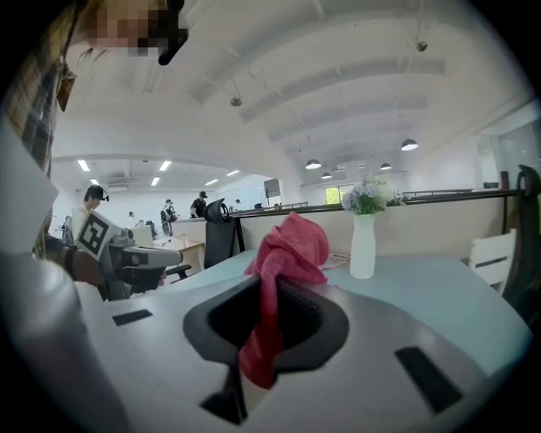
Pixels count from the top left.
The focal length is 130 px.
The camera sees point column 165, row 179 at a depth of 4.26 m.
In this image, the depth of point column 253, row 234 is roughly 0.89 m.
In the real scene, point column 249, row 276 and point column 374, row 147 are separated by 6.06 m, point to point.
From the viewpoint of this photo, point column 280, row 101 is 2.65 m away.
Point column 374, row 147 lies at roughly 3.80 m from the camera.
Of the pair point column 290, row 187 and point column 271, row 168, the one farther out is point column 290, row 187.
